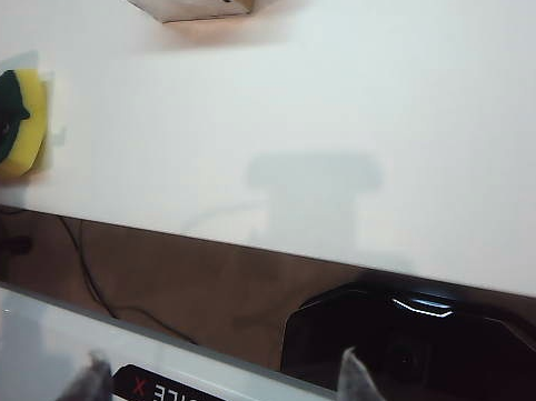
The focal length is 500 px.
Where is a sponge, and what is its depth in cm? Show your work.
Pixel: (16, 94)
Edge pixels: (11, 177), (17, 68)
Apparent size = √((17 - 11)² + (177 - 68)²) = 109 px
True size ≈ 11.0 cm
Distance = focal length × true size / apparent size = 500 × 11.0 / 109 = 50.5 cm
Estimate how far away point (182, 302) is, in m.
1.418
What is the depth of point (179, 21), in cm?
43.2
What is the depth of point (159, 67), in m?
0.437
